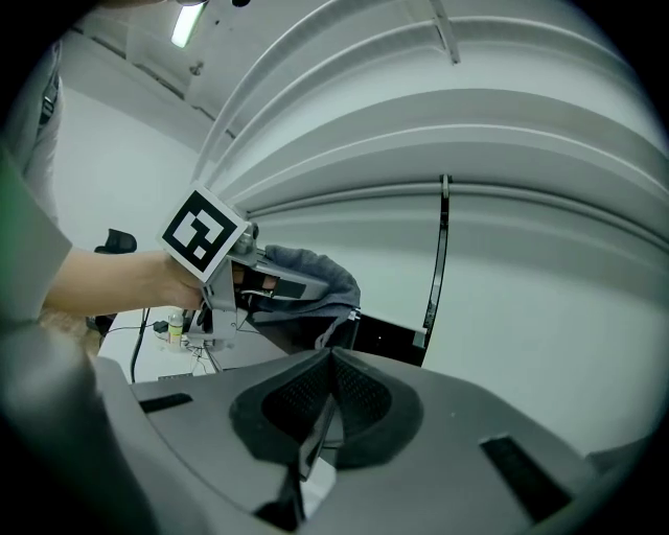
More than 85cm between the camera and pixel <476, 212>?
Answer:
No
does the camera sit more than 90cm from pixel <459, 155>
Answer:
No
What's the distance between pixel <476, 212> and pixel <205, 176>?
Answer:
Approximately 288.6cm
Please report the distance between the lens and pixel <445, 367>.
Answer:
Approximately 40.1cm
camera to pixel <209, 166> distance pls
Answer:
Approximately 169.9cm
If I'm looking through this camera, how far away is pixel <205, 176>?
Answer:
Approximately 167.7cm
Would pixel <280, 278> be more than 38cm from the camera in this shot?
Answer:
No
